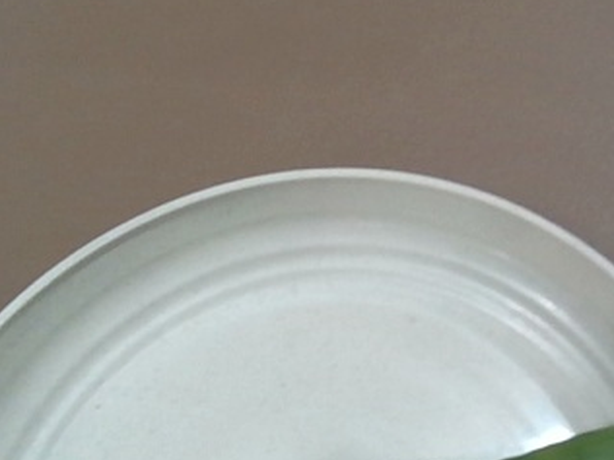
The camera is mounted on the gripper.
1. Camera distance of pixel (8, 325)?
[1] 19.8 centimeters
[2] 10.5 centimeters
[1] 19.8 centimeters
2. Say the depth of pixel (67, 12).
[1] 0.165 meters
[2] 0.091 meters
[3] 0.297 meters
[3] 0.297 meters
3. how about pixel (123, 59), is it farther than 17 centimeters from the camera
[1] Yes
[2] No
[1] Yes
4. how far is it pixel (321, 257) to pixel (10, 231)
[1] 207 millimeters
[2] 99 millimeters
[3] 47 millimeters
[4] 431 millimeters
[2] 99 millimeters
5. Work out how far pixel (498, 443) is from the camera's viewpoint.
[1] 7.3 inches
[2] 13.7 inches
[1] 7.3 inches
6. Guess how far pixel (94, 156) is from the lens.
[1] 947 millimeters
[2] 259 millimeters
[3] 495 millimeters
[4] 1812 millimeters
[2] 259 millimeters
